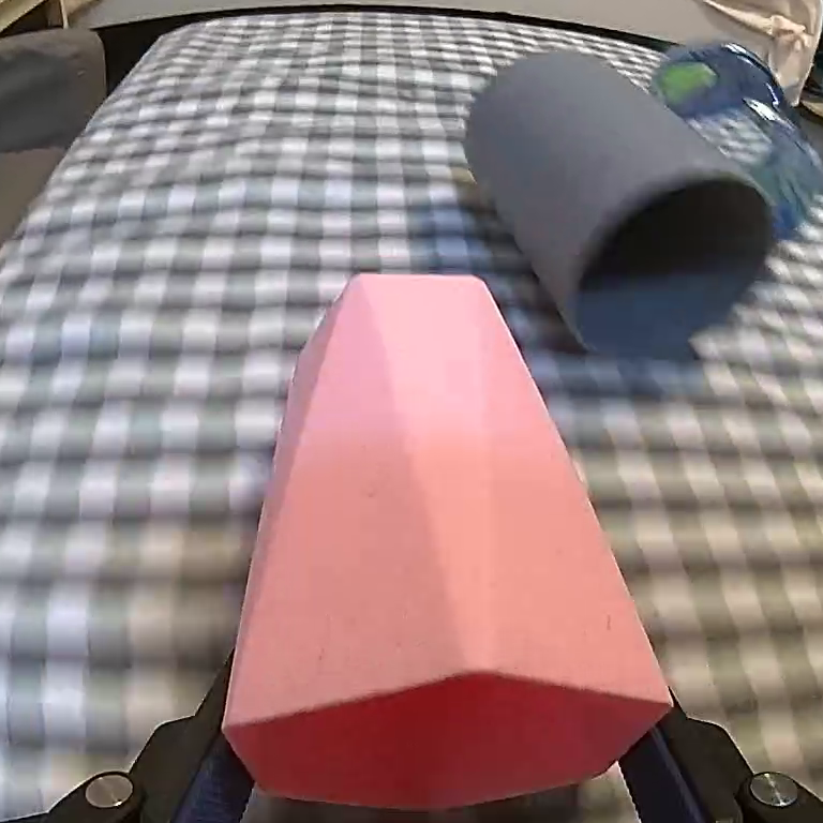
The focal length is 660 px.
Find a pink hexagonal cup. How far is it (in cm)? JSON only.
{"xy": [442, 638], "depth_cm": 7.5}
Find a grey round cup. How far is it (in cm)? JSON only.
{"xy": [590, 139], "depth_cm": 15.7}
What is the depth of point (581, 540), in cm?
9.3
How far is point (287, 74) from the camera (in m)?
0.296
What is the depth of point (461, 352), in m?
0.116
